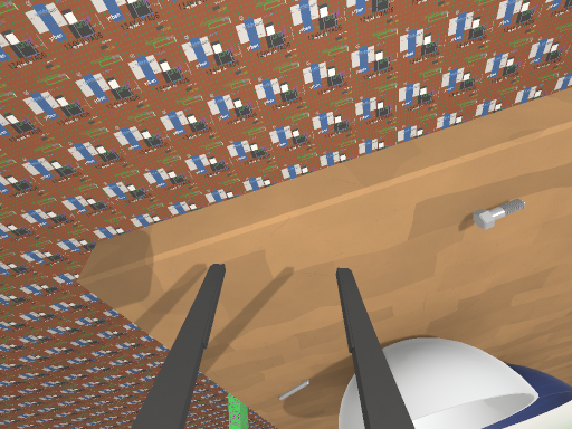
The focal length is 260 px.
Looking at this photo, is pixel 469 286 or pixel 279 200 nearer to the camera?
pixel 279 200

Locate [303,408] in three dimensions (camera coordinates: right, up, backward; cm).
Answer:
(2.0, -22.8, -30.8)

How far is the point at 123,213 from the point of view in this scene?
38.82 inches

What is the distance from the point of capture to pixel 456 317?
0.738 ft

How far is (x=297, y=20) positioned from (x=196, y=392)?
254.3 cm

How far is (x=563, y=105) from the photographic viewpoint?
12.8cm

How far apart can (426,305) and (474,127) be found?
0.133 m

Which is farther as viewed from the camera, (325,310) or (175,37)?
(175,37)

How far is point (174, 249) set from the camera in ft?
0.404

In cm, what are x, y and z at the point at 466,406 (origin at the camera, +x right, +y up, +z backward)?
(17.8, -18.9, -25.9)

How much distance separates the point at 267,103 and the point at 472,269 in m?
0.782

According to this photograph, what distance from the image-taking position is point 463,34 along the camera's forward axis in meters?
0.807

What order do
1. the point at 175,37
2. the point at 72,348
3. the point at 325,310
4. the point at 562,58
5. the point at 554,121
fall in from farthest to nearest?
the point at 72,348, the point at 562,58, the point at 175,37, the point at 325,310, the point at 554,121

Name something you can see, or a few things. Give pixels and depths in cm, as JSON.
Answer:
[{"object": "bolt", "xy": [496, 212], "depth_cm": 13.6}, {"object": "bowl", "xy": [446, 385], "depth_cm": 17.0}]

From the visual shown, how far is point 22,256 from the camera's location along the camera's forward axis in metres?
1.024

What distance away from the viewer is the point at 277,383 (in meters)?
0.246

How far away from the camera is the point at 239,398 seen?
25.2 centimetres

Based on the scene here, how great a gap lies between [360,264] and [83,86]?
906mm
